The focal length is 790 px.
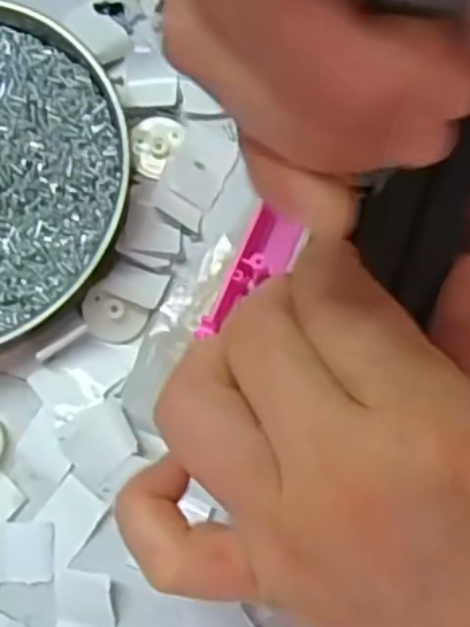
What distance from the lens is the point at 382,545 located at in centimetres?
17.2

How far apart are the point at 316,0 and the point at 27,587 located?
222 mm

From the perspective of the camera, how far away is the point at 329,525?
6.89 inches

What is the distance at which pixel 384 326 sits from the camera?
0.179m

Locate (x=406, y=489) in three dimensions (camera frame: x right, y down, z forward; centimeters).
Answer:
(3.6, 3.7, 16.7)

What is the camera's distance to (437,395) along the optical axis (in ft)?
0.562

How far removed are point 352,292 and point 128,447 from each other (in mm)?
126

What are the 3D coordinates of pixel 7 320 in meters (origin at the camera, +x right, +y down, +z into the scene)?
(-0.080, 0.003, 0.280)

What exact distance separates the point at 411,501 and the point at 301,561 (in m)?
0.032

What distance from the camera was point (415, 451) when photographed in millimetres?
166

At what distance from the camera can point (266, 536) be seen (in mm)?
182

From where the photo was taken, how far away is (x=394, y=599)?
176mm

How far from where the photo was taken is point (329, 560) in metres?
0.179

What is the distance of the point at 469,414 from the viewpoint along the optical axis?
17.1 centimetres

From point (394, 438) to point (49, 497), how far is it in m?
0.151

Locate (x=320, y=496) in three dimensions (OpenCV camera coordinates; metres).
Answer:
(0.019, 0.040, 0.173)

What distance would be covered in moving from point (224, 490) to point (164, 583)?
0.027 m
